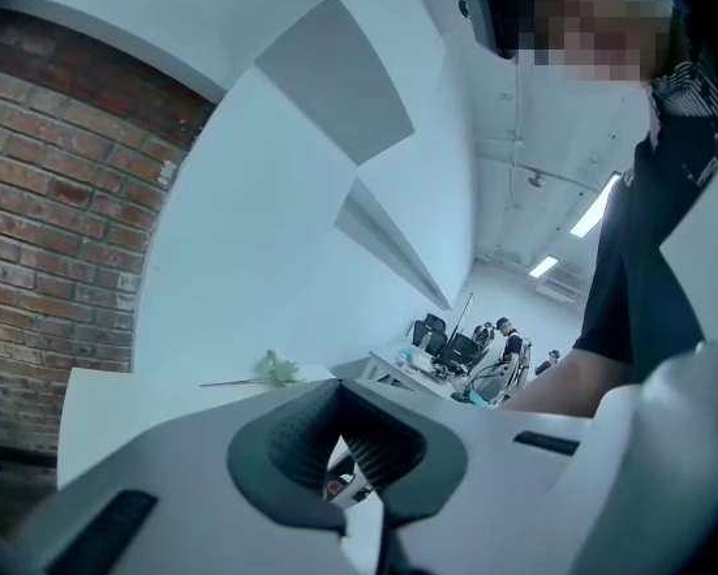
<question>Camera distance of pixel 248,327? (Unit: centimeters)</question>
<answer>approximately 47.2 centimeters</answer>
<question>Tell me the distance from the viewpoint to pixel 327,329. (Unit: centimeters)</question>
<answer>approximately 111.7 centimeters</answer>
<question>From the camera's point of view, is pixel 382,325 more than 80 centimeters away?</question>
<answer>yes</answer>
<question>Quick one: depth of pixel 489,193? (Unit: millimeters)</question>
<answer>approximately 2508 millimeters</answer>
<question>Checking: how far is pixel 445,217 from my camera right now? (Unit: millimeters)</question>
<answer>approximately 1580 millimeters</answer>
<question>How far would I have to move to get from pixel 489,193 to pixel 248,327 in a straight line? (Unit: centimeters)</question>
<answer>approximately 336.5 centimeters</answer>
